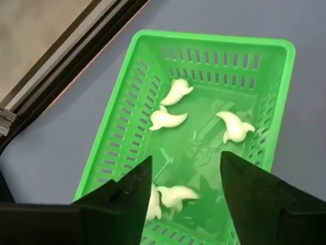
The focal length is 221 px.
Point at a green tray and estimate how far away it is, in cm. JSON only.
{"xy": [200, 128], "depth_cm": 19.2}
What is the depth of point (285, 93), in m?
0.126
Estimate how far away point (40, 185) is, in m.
0.234
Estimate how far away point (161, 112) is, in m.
0.197
